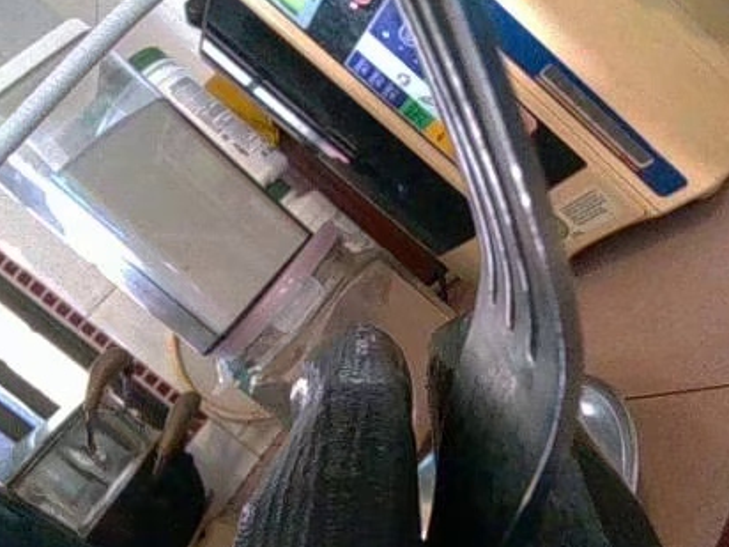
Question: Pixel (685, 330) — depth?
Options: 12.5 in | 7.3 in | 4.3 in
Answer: 12.5 in

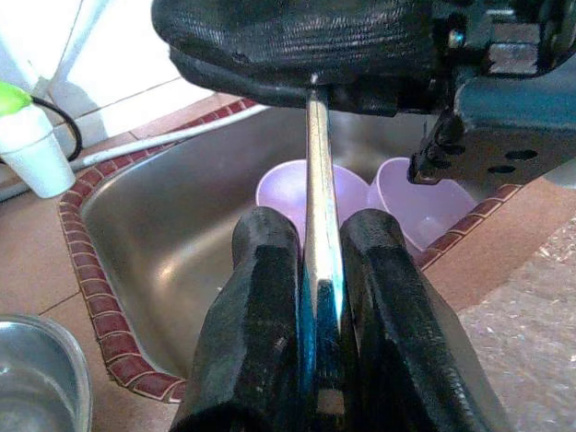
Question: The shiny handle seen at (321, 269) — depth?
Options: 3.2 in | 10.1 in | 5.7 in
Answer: 3.2 in

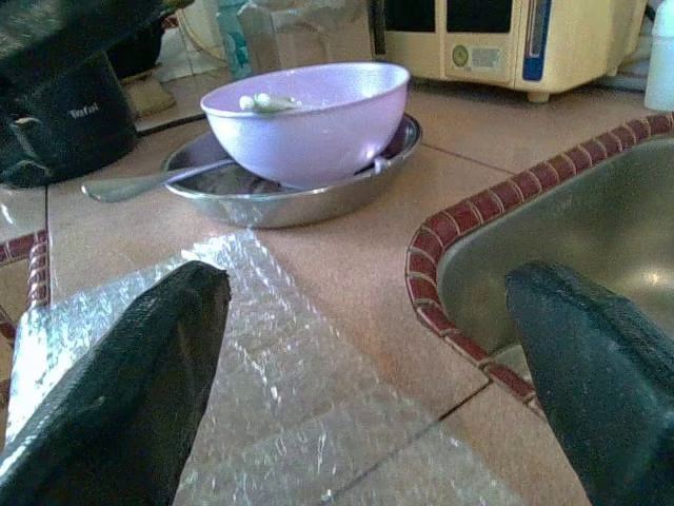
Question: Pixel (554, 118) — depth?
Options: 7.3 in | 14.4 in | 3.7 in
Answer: 14.4 in

